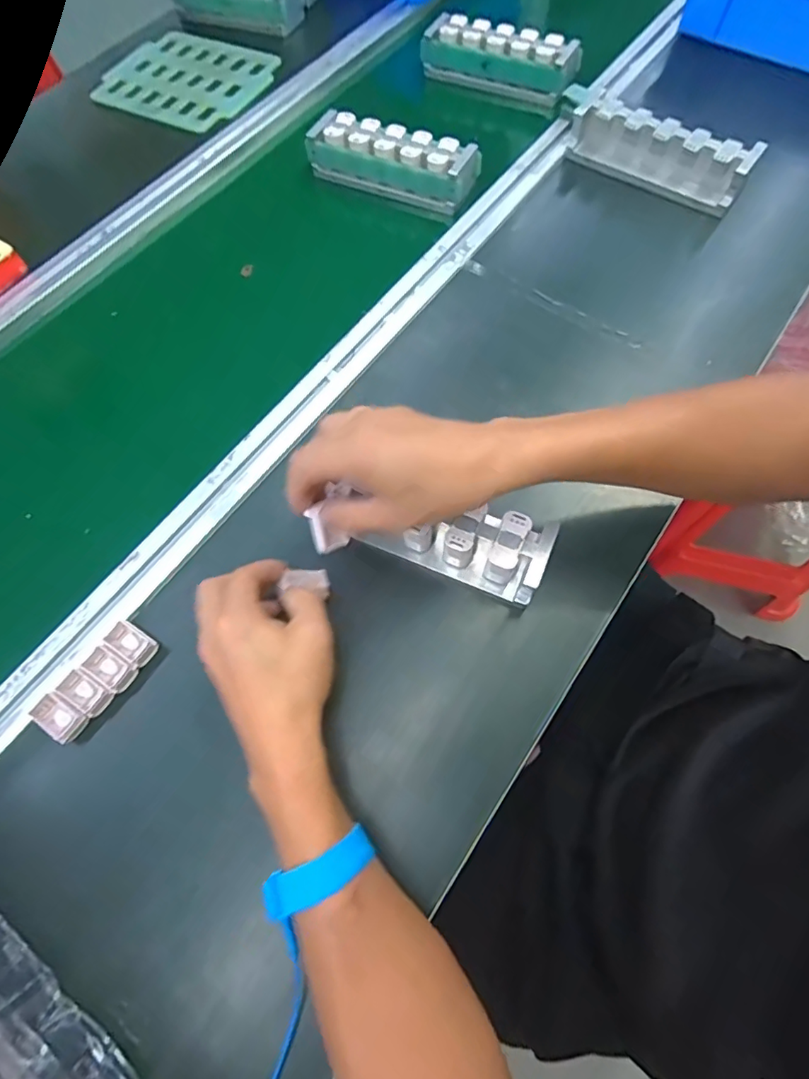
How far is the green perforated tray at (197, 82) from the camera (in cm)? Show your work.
Edge pixels: (90, 97), (280, 59)
Real size: about 26.3 cm
Size in pixels = sqrt((280 - 90)^2 + (97 - 59)^2) = 194 px
Focal length: about 520 px
Depth = focal length * real size / size in pixels = 520 * 26.3 / 194 = 70.5 cm
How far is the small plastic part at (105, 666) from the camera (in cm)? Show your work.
Edge pixels: (90, 654), (130, 685)
Real size: about 3.7 cm
Size in pixels = sqrt((130 - 90)^2 + (685 - 654)^2) = 51 px
Depth = focal length * real size / size in pixels = 520 * 3.7 / 51 = 37.7 cm
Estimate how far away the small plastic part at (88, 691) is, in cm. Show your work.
Edge pixels: (64, 678), (105, 709)
Real size: about 3.7 cm
Size in pixels = sqrt((105 - 64)^2 + (709 - 678)^2) = 51 px
Depth = focal length * real size / size in pixels = 520 * 3.7 / 51 = 37.7 cm
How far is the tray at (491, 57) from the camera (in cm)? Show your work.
Edge pixels: (422, 35), (573, 81)
Real size: about 20.1 cm
Size in pixels = sqrt((573 - 422)^2 + (81 - 35)^2) = 158 px
Depth = focal length * real size / size in pixels = 520 * 20.1 / 158 = 66.2 cm
